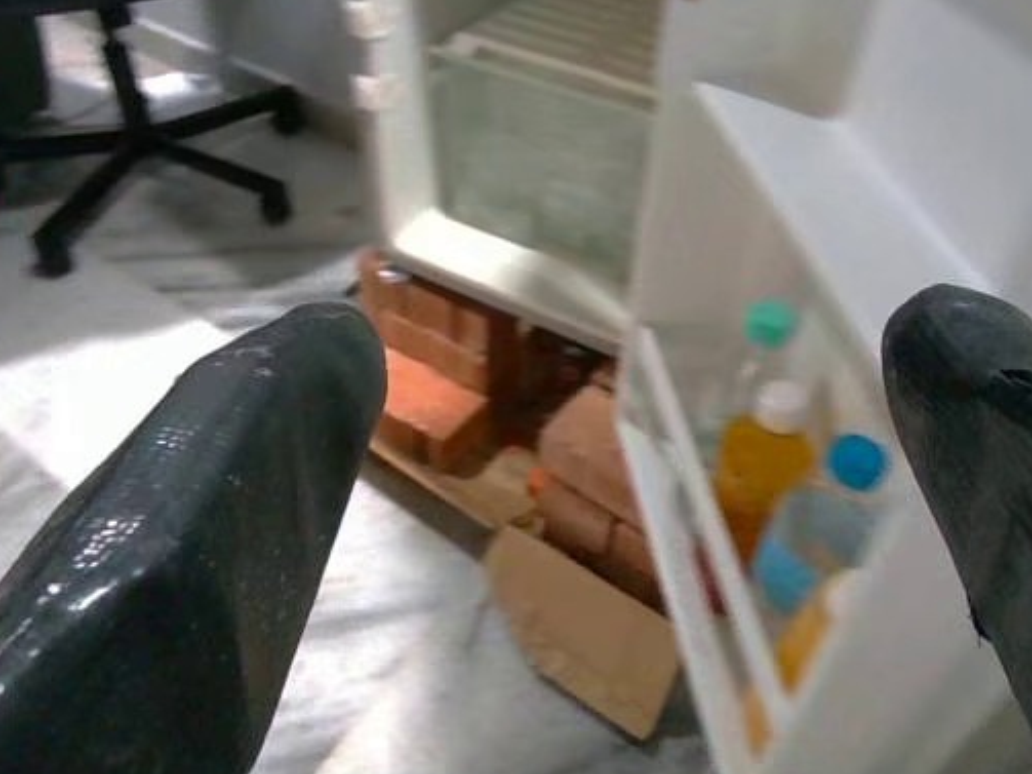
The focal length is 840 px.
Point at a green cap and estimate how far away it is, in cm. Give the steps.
Position in the image: (770, 319)
Opposite edges: (745, 323), (797, 323)
Span in the image = 797 - 745 = 52 px
Actual span ≈ 3.3 cm
Depth = focal length · actual span / span in the image = 840 · 3.3 / 52 = 53.3 cm
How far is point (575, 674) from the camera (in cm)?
81.7
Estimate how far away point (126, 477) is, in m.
0.062
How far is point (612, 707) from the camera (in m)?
0.798
